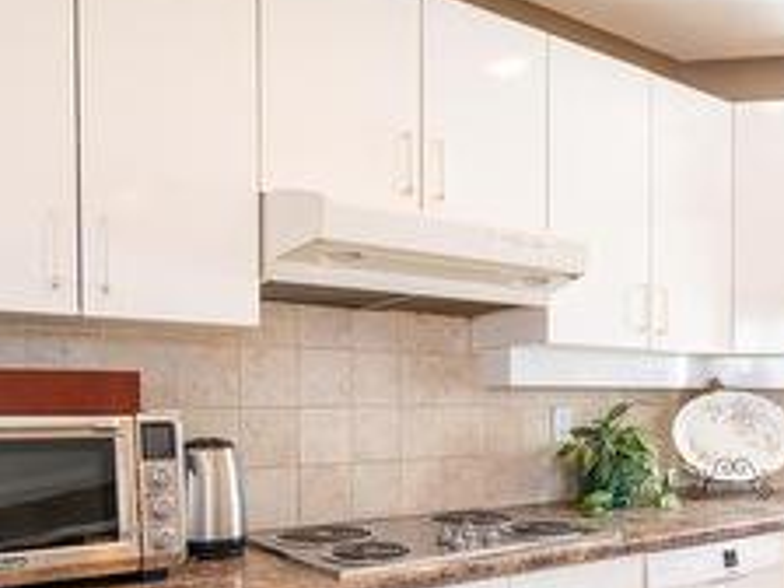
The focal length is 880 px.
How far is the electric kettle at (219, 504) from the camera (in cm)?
182.2
